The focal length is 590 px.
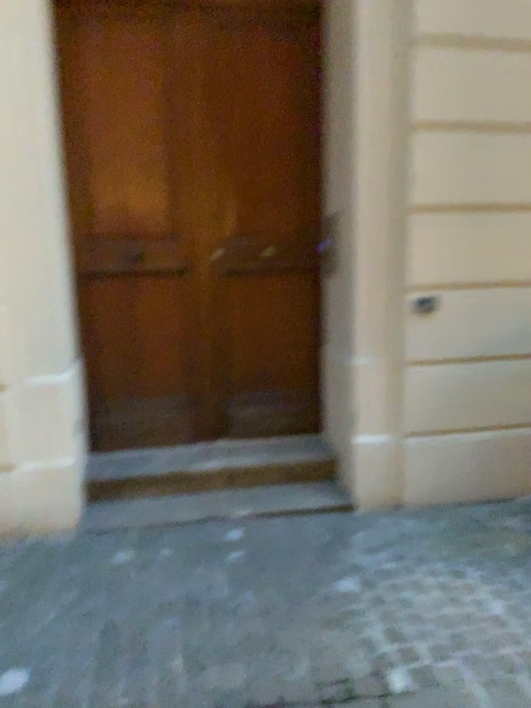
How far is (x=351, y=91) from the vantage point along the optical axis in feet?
9.28

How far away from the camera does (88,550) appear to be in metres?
2.62

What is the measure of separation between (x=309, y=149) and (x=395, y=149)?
638 millimetres

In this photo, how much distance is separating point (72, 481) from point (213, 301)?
1.22 metres

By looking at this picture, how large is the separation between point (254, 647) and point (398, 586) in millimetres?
679

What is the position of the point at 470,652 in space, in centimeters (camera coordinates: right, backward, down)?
(69, -200, 103)

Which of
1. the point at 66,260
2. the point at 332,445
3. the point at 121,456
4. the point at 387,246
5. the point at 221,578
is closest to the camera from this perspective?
the point at 221,578

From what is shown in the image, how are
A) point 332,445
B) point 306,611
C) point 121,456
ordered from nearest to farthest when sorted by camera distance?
1. point 306,611
2. point 121,456
3. point 332,445

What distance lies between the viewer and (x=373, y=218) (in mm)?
2891

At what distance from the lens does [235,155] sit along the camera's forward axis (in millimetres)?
3262

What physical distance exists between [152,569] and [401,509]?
4.36 ft

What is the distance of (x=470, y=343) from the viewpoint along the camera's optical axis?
303 centimetres

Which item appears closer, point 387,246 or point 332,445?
point 387,246

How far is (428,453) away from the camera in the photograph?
309 cm

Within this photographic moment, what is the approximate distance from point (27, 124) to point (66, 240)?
511 mm

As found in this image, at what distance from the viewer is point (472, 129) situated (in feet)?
9.32

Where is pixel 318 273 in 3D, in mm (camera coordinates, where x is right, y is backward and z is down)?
(312, -3443, -421)

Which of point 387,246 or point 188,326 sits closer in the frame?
point 387,246

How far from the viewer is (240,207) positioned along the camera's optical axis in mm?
3314

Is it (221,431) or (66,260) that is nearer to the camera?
(66,260)

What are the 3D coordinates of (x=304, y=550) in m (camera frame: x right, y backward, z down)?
(0.18, -2.63, 0.91)

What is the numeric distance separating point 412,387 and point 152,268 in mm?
1533

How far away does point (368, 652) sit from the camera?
78.3 inches
